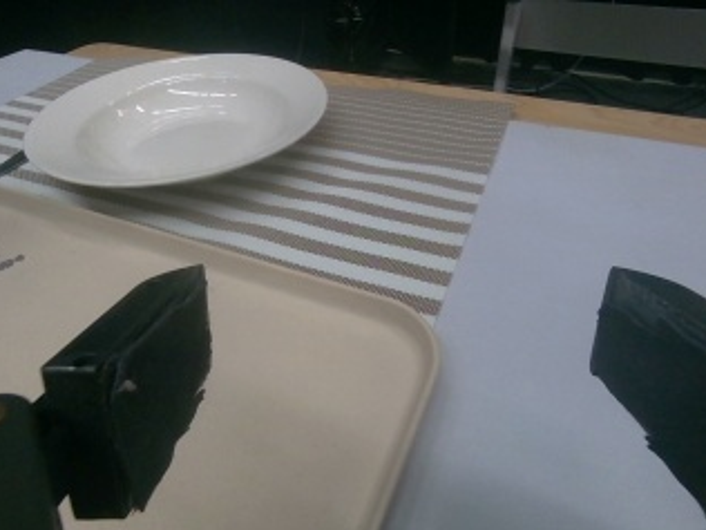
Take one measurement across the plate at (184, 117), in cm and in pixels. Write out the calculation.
Real span ≈ 20.4 cm
Edge pixels: (26, 145), (324, 96)
Apparent span = √((324 − 26)² + (145 − 96)²) = 302 px
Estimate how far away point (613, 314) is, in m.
0.082
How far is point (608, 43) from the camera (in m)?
1.452
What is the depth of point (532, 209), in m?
0.304
